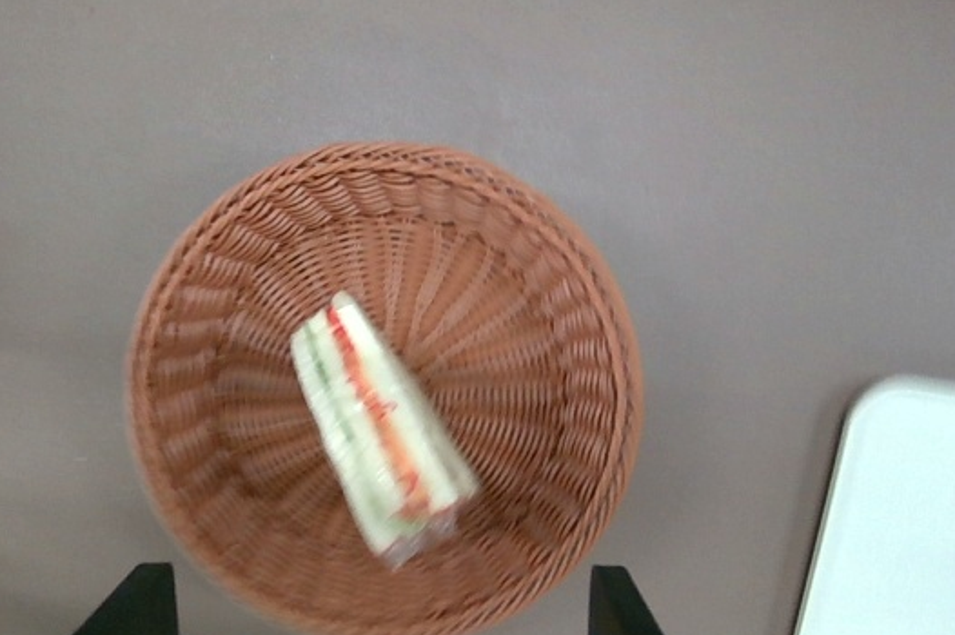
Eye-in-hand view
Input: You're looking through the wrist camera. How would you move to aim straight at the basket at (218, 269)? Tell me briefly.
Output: Just 4.5 in left and 2.3 in up.
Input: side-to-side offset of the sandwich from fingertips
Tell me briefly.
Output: Close to 0.8 in left.
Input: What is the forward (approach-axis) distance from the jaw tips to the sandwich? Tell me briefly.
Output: The sandwich: 7.6 in.
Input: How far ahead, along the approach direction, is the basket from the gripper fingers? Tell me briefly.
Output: 10.1 in more.
